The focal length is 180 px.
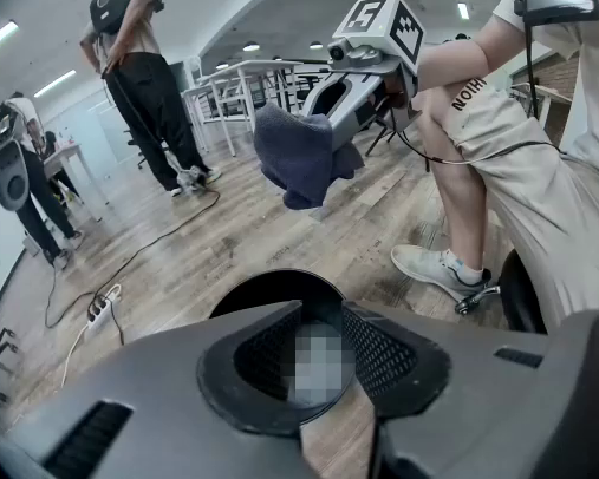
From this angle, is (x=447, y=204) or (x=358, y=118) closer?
(x=358, y=118)

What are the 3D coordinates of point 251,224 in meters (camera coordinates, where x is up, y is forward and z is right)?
(0.065, 0.818, -0.224)

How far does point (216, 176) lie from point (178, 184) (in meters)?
0.293

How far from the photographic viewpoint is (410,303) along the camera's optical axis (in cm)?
44.2

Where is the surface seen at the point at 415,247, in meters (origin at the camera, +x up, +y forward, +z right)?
(-0.034, 0.512, 0.375)

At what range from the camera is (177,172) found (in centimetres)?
116.9

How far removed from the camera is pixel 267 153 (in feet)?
0.481

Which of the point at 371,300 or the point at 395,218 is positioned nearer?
the point at 371,300

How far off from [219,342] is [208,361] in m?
0.013

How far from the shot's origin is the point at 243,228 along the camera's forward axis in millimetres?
810

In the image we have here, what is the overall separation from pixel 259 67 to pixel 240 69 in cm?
29.1

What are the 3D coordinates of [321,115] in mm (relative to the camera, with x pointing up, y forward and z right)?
(121, 146, 19)

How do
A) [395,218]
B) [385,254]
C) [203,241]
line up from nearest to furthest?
1. [385,254]
2. [395,218]
3. [203,241]

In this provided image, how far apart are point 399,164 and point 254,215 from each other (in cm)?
94.0

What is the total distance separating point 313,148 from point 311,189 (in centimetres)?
3.8

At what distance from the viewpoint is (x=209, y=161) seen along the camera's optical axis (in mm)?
1673

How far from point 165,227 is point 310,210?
0.853m

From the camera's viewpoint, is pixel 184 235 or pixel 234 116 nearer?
pixel 184 235

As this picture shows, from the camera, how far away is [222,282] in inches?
24.48

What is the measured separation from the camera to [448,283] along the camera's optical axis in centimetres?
39.4

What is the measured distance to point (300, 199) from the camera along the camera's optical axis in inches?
6.91

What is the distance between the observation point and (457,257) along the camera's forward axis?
0.358m

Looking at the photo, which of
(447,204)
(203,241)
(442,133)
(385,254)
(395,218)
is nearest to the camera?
(442,133)
